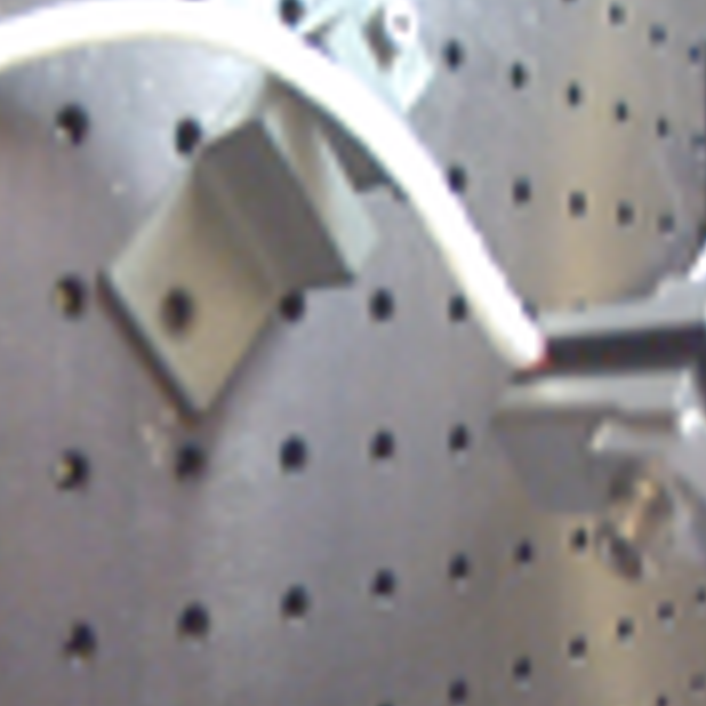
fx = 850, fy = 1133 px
Input: In terms of depth, which comes first from the camera: pixel (324, 188) or pixel (597, 629)?
a: pixel (324, 188) b: pixel (597, 629)
Output: a
Input: i need the depth for pixel (228, 501)
a: 26.2 cm b: 7.6 cm c: 17.4 cm d: 11.5 cm
Output: c
Input: At what distance from the camera does pixel (212, 573) appear?
a: 17.1 cm b: 3.6 cm c: 7.9 cm d: 37.3 cm
Output: a
Input: Does the camera see pixel (509, 220) from a shorter distance than pixel (284, 669)?
a: No b: Yes
Output: a
Input: Where along the depth axis is pixel (661, 228), counting from the camera?
a: 78.0 cm b: 27.8 cm c: 46.6 cm d: 16.6 cm
Output: b
